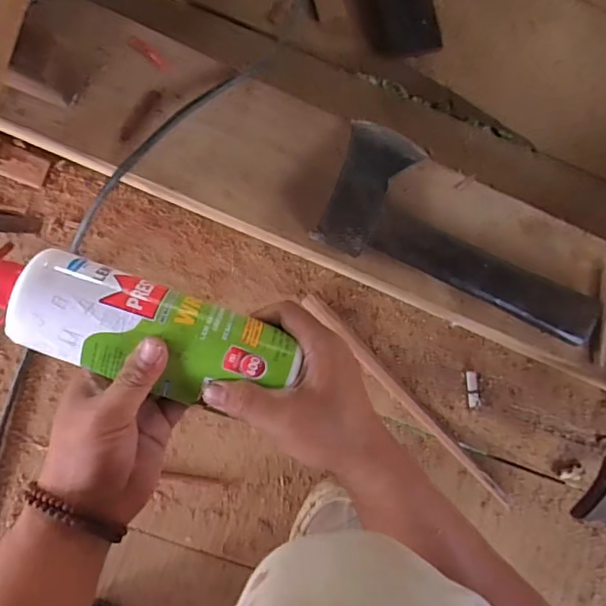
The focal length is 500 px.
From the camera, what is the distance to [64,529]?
291 millimetres

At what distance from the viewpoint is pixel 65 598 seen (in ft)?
0.95

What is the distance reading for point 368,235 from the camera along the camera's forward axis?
16.89 inches

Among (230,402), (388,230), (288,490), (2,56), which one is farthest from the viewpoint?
(288,490)

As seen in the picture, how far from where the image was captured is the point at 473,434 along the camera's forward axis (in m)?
0.55

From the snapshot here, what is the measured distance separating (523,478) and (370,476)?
0.989 feet

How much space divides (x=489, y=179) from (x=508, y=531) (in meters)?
0.39

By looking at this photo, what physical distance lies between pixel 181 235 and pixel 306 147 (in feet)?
0.52

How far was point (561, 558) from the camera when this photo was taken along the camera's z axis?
1.788 ft

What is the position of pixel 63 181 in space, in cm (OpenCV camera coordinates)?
(-24.1, -12.2, 50.5)

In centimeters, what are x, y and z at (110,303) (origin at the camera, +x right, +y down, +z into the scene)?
(-11.7, 0.0, 30.8)

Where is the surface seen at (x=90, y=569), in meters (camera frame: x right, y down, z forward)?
(-0.129, 0.162, 0.306)

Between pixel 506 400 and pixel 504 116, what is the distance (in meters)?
0.35

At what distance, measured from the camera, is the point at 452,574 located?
1.048 feet

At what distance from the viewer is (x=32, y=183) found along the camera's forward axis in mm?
501

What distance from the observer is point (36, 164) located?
0.50 meters

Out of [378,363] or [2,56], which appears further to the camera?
[378,363]

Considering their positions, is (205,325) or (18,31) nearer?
(205,325)

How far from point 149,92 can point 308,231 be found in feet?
0.59

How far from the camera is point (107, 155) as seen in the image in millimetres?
431

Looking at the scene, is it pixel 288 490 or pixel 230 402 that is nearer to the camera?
pixel 230 402

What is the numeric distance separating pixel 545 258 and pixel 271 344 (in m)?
0.29

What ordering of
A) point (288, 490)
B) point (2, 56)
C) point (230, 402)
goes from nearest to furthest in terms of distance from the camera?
point (230, 402), point (2, 56), point (288, 490)
